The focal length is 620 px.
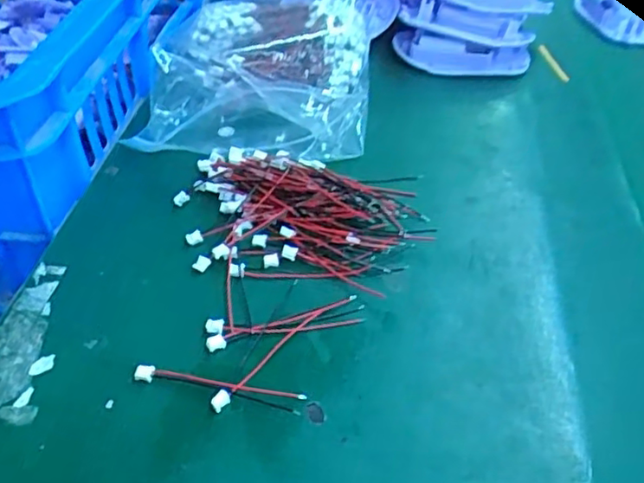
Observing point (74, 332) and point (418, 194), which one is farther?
point (418, 194)

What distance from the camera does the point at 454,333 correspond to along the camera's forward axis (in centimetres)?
27.7

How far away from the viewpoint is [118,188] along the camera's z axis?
1.138 feet

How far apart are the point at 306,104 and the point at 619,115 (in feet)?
0.653

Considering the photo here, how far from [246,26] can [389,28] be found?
110mm

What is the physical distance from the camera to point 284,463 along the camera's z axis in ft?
0.766

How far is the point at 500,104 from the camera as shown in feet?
1.338

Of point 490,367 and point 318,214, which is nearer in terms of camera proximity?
point 490,367

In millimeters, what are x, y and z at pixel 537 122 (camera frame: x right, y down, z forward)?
(136, -75, 395)

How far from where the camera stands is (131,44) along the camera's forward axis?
413 millimetres

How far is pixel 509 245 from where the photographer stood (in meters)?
0.314

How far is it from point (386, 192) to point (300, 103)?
0.081 metres

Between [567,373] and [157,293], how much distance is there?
0.610 feet

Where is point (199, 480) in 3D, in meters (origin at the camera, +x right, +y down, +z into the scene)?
(-0.045, 0.088, 0.229)

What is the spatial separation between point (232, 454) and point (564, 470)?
0.124 metres

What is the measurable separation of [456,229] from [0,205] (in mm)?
238

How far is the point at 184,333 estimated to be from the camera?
0.901ft

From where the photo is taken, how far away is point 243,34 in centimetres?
40.8

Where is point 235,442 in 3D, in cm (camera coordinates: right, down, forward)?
(-3.3, 7.7, 24.0)

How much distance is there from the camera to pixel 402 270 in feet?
0.992

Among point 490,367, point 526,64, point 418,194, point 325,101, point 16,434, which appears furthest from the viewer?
point 526,64

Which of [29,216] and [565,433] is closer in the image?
[565,433]

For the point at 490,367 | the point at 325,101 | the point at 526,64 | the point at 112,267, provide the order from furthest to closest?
the point at 526,64, the point at 325,101, the point at 112,267, the point at 490,367
